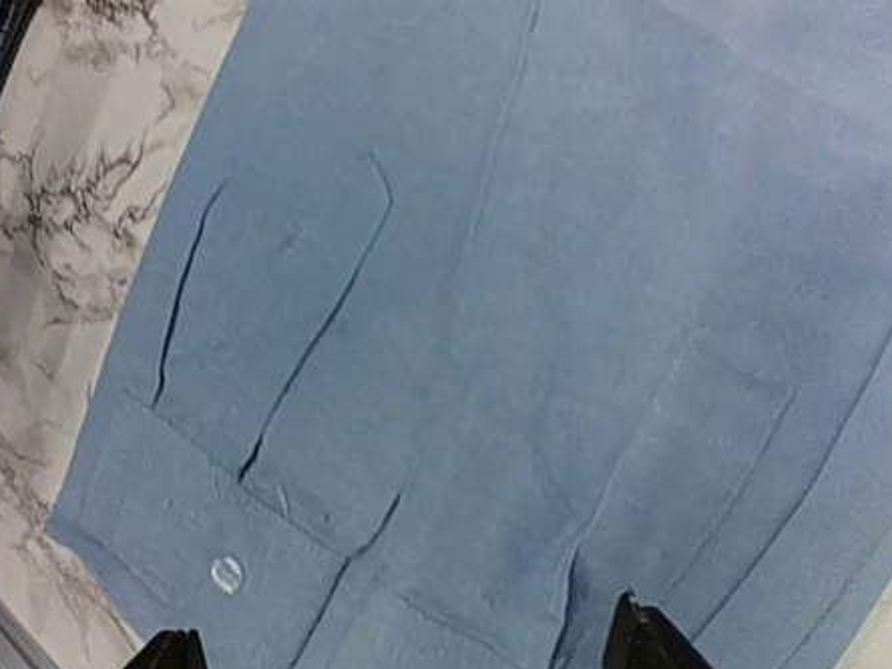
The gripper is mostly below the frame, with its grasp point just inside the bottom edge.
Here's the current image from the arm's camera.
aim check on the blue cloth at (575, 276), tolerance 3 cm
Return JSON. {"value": false}
